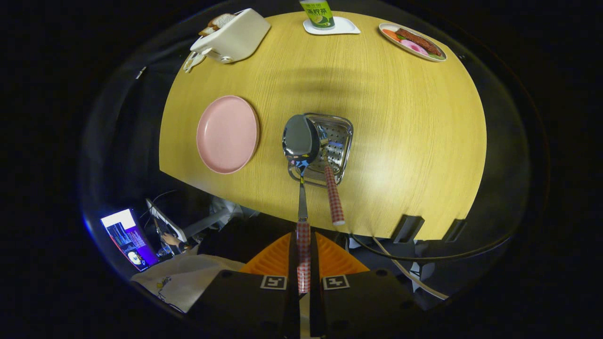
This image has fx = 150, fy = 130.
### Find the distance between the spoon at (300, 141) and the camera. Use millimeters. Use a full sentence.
The spoon at (300, 141) sits 142 mm from the camera.

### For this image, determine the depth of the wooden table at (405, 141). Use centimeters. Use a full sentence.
Relative to the camera, the wooden table at (405, 141) sits at a depth of 24.0 cm.

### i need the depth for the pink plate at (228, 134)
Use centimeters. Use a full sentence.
The depth of the pink plate at (228, 134) is 33.2 cm.

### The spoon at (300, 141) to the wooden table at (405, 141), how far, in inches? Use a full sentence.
Taking depth into account, the spoon at (300, 141) and the wooden table at (405, 141) are 8.6 in apart.

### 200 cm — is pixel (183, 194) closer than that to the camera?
yes

